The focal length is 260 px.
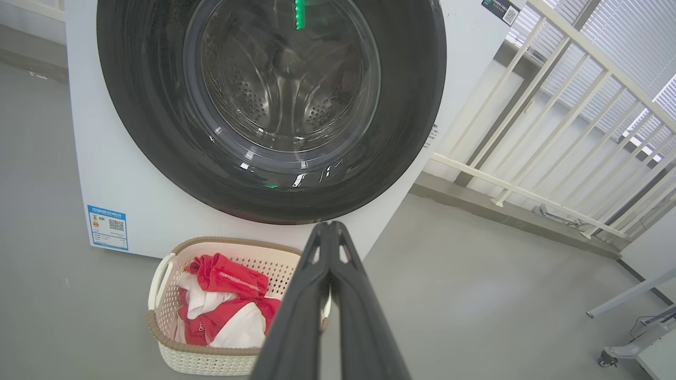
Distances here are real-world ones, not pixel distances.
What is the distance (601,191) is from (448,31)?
262.7cm

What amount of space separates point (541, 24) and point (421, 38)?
1.425m

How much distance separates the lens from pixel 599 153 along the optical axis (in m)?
1.837

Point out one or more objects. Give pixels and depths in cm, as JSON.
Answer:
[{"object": "cream basket", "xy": [206, 363], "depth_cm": 39.4}, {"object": "white railing", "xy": [554, 131], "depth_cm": 162.4}, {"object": "white washing machine", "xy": [127, 190], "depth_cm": 46.4}]

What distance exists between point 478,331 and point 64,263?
1113 millimetres

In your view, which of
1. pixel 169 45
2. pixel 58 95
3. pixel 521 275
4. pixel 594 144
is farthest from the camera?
pixel 594 144

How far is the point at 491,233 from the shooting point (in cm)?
155.8

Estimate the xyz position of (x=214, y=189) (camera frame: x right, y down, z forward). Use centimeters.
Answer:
(-22.0, -2.7, 45.1)

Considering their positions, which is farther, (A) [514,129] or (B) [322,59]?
(A) [514,129]

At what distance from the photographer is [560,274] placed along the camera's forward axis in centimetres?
148.1

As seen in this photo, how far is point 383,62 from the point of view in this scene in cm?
38.6

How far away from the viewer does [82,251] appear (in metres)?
0.541

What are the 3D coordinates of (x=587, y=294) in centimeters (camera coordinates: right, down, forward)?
(140.0, 51.0, 141.3)

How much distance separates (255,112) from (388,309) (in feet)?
2.083

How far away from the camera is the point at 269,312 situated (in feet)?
1.853

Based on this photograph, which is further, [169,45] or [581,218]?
[581,218]

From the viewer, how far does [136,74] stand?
1.115 ft

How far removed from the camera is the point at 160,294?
41.0 cm
